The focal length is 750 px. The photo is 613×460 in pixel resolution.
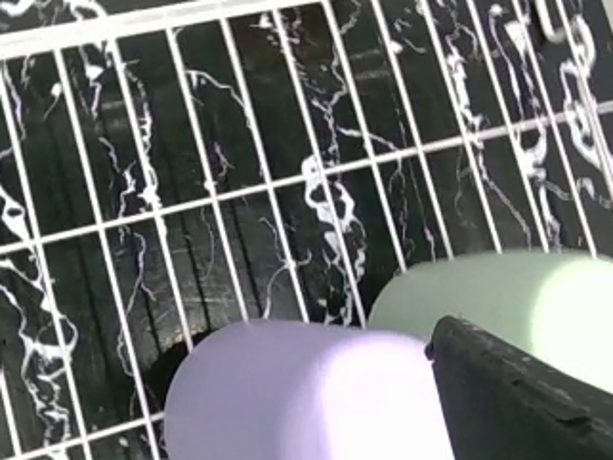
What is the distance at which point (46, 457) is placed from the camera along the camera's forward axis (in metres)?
0.329

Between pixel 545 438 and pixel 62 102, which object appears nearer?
pixel 545 438

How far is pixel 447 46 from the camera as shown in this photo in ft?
1.429

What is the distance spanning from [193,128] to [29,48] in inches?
3.63

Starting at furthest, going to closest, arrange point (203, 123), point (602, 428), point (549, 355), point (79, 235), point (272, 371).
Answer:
1. point (203, 123)
2. point (79, 235)
3. point (549, 355)
4. point (272, 371)
5. point (602, 428)

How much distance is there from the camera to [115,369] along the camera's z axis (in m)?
0.345

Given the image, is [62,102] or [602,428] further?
[62,102]

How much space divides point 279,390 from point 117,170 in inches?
7.72

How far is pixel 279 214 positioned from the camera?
0.383m

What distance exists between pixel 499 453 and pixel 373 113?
0.310m

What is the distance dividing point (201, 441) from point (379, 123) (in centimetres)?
21.9

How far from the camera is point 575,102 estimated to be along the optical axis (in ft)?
1.495

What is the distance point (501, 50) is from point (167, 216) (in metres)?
0.221

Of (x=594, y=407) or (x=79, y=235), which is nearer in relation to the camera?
(x=594, y=407)

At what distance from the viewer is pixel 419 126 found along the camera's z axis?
420 mm

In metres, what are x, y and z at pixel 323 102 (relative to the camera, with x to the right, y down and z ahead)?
(0.008, -0.069, 0.405)

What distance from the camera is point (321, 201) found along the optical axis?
0.394 meters

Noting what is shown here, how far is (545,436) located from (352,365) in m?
0.098

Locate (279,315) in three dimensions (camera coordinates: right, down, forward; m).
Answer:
(-0.014, 0.043, 0.375)

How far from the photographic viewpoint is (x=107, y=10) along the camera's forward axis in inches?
14.83

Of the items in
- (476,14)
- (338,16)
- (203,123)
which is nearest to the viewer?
(203,123)

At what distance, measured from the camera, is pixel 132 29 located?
13.03 inches

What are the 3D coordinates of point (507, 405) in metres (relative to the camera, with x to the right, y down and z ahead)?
(0.030, 0.027, 0.117)
